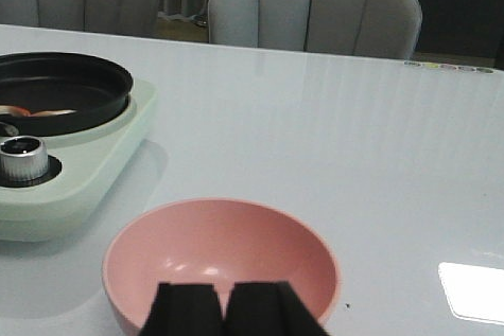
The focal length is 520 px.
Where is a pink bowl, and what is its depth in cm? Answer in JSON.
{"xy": [223, 243], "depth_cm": 37.0}
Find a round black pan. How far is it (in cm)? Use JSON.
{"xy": [51, 81], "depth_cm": 54.4}
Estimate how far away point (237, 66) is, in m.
0.801
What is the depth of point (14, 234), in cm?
35.8
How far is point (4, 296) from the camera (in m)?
0.350
